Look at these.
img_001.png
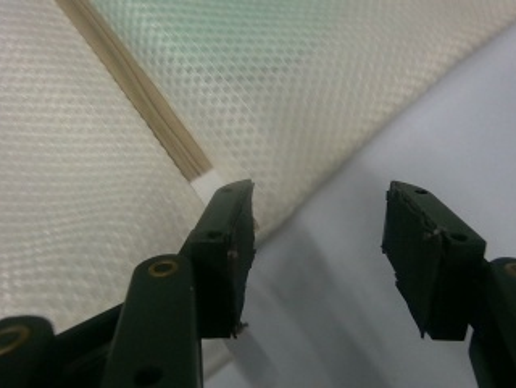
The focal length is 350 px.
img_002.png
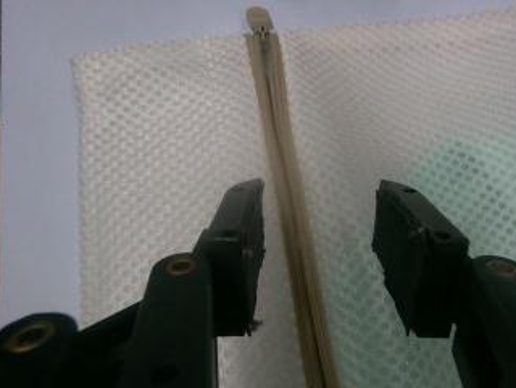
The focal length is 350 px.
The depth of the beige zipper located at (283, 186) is 0.14 m.
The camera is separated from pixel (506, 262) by 0.07 m.
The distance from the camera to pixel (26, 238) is 0.15 m.
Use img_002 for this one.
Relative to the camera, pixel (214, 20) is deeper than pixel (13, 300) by 0.03 m.
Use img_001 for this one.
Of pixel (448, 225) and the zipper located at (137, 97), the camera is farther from the zipper located at (137, 97).
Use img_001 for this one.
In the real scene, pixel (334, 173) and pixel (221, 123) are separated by 0.05 m, point to point.
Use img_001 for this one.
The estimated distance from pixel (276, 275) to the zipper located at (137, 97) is 0.09 m.
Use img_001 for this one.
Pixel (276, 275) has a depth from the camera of 0.13 m.
